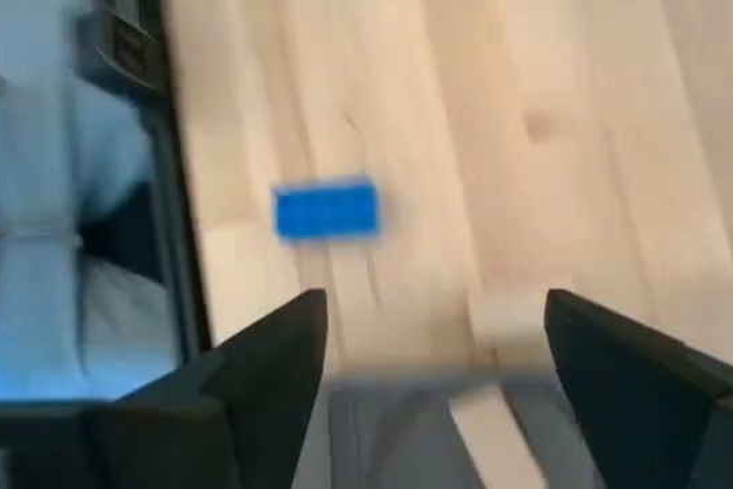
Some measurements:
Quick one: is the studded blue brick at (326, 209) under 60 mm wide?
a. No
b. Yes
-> b. Yes
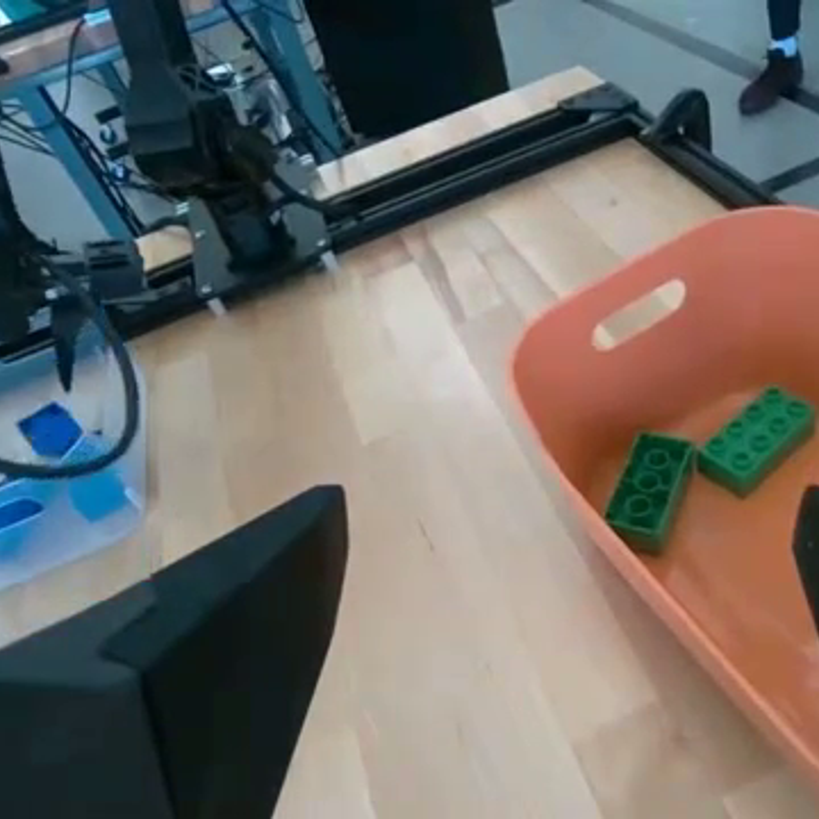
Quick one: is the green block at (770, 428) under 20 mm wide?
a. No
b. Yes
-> a. No
